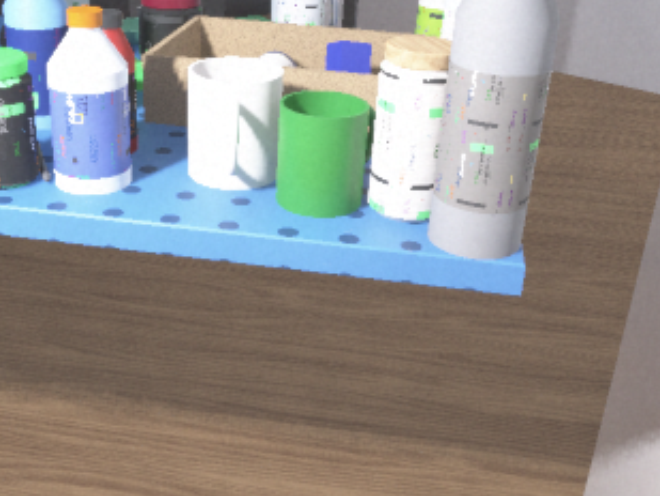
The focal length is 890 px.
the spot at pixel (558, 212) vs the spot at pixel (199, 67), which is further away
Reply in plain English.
It's the spot at pixel (558, 212).

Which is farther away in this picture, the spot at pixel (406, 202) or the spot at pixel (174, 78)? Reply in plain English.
It's the spot at pixel (174, 78).

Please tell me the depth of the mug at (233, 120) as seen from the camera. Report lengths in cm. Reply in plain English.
74.7cm from the camera.

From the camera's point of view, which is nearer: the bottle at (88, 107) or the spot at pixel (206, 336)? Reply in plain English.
The bottle at (88, 107) is closest.

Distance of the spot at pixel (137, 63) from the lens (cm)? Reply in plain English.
Looks like 104.7cm.

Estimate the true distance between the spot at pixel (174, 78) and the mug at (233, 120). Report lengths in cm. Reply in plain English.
~21.4cm

